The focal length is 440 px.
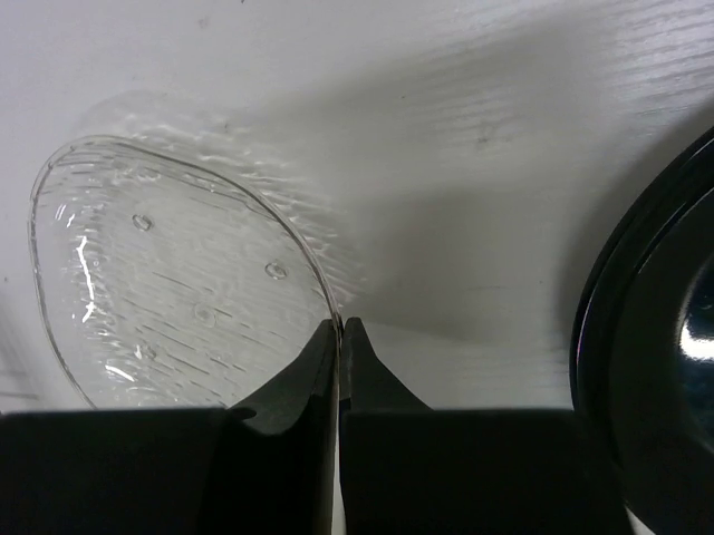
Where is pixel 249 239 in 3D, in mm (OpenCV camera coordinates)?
(-40, -12, 162)

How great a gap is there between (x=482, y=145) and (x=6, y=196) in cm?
22.0

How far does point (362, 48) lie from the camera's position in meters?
0.125

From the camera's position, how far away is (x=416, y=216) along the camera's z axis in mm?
137

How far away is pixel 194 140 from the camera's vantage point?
15.7 centimetres

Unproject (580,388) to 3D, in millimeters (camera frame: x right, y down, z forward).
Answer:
(63, 34, 125)

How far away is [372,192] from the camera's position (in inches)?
5.49

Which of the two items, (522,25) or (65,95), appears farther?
(65,95)

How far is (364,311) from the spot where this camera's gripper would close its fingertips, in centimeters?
1.2

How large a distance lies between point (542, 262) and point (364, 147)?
0.207ft

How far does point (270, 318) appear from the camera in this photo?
172mm

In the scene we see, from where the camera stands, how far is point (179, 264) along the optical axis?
0.178 metres

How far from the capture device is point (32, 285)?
0.226 metres

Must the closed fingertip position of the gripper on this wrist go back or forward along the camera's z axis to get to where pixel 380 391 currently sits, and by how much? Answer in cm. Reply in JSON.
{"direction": "back", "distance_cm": 6.5}

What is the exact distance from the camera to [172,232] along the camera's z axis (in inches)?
6.81

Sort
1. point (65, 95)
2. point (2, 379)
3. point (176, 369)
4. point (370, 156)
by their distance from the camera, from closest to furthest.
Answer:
point (370, 156) → point (65, 95) → point (176, 369) → point (2, 379)

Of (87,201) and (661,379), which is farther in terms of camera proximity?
(87,201)

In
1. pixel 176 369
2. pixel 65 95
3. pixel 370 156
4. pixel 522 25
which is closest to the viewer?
pixel 522 25

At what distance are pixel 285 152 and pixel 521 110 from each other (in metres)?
0.074

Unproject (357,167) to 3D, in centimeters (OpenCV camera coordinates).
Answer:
(-0.1, -3.2, 13.8)

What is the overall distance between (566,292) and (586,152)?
0.132 ft

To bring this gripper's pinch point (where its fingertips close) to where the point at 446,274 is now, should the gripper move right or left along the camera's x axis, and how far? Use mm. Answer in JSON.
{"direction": "right", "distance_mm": 33}

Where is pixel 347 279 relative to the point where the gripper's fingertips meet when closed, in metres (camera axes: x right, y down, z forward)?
(0.001, -0.016, 0.005)

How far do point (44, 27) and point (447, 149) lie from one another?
158 millimetres

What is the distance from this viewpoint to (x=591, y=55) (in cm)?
10.6

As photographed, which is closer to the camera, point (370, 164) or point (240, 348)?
point (370, 164)

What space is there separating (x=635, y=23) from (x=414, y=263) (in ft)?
0.273
